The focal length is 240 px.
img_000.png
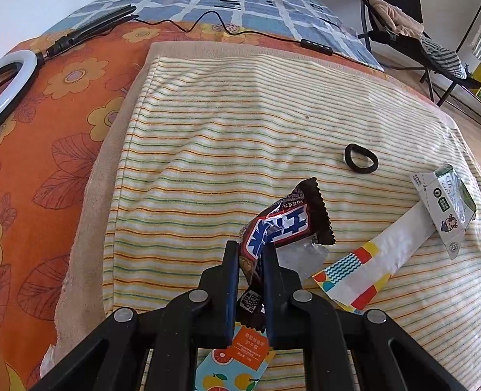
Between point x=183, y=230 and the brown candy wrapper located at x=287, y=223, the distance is 7 centimetres.
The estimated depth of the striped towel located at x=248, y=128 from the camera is 22 centimetres.
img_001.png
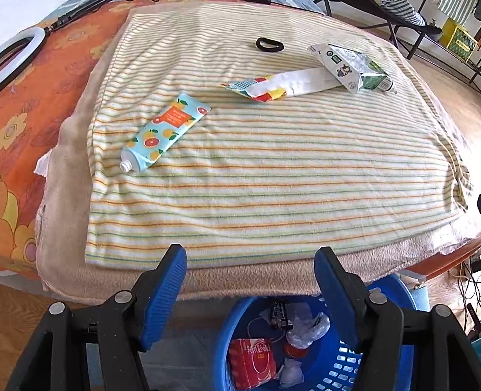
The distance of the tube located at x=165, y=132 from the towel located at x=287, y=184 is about 12 centimetres.
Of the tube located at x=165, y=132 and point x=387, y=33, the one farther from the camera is point x=387, y=33.
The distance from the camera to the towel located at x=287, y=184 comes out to 21 centimetres.
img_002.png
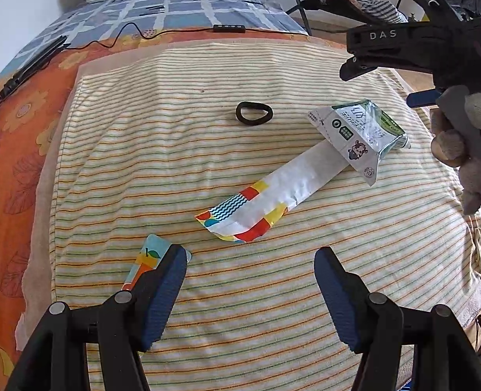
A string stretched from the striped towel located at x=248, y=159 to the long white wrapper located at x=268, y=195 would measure 5 centimetres.
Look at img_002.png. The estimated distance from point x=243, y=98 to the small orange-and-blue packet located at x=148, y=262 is 21 centimetres.
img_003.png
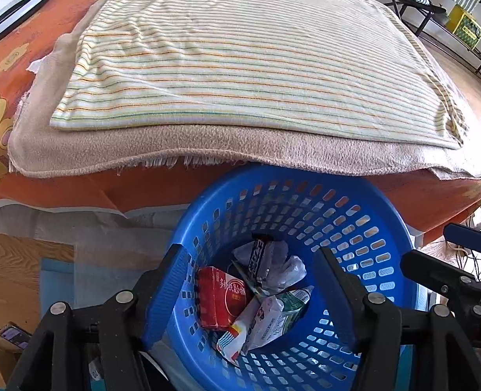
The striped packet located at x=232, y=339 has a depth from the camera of 25 centimetres.
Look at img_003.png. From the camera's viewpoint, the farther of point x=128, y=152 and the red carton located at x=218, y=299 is the red carton located at x=218, y=299.
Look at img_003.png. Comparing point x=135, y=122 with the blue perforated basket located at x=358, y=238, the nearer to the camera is point x=135, y=122.
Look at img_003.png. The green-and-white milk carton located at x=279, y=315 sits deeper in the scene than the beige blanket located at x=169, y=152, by 13 centimetres.
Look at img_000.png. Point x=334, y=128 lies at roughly 25 centimetres from the camera.
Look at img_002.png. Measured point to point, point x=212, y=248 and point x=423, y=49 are 21 centimetres apart.
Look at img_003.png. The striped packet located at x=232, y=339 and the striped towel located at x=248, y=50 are 30 centimetres apart.
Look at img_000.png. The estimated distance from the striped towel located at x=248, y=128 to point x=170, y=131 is 7 centimetres.
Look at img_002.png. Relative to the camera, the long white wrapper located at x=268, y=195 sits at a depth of 20 centimetres.
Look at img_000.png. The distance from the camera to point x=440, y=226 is 18 centimetres.
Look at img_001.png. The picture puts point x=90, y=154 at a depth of 18 centimetres.
